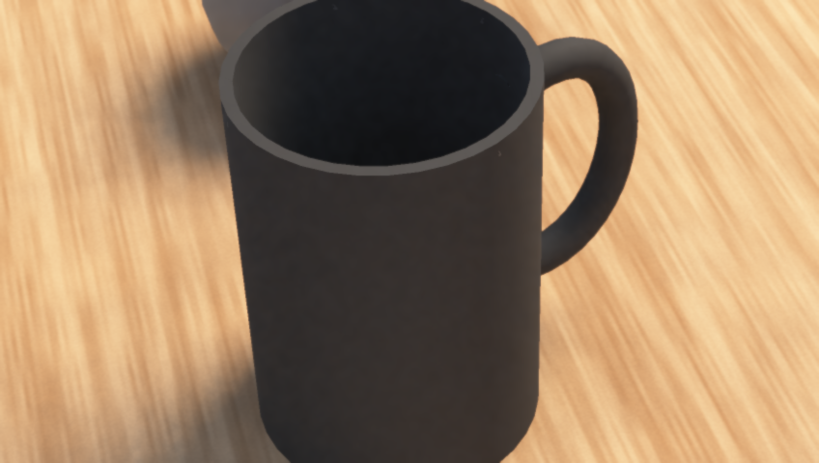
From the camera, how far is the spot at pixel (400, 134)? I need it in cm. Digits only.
45.6
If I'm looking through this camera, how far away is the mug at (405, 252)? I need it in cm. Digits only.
39.2
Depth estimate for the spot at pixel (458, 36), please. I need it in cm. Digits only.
43.1
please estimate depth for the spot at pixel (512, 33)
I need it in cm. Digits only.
41.4
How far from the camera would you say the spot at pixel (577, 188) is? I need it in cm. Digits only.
52.6
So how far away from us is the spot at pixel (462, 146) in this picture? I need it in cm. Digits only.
45.2
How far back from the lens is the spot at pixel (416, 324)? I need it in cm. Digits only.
40.6
